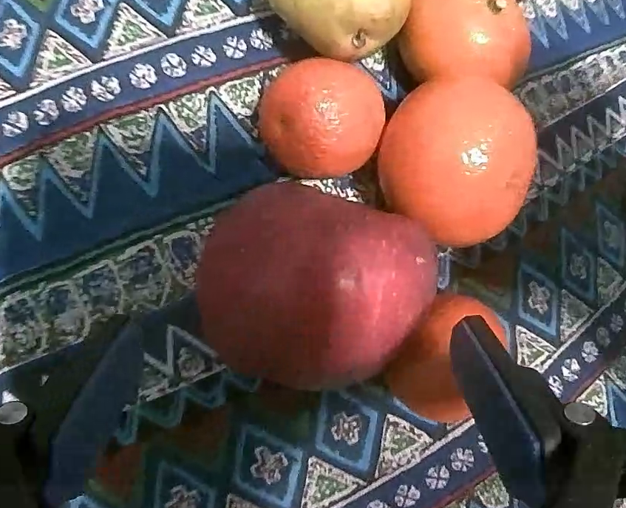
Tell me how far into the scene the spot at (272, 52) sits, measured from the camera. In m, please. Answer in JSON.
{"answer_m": 0.187}

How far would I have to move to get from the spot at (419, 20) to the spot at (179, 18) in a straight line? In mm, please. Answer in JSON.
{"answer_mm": 104}

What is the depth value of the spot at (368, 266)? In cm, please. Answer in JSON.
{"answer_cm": 11.5}

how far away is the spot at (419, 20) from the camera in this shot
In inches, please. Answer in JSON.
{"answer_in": 6.6}

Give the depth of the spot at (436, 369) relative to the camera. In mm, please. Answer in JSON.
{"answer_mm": 145}

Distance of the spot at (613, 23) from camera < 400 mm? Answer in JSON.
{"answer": true}

